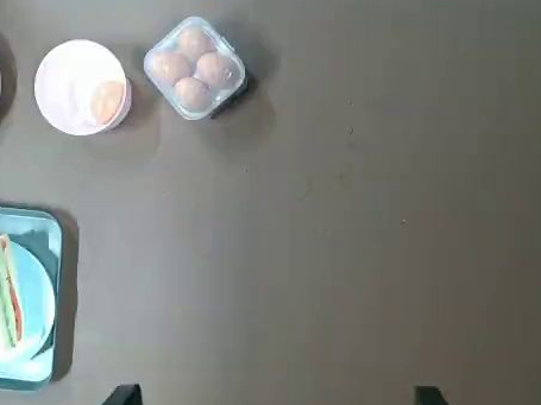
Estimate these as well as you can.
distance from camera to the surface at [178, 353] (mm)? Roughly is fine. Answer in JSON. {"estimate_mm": 630}
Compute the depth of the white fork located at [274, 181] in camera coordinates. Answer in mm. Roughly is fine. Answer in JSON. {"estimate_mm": null}
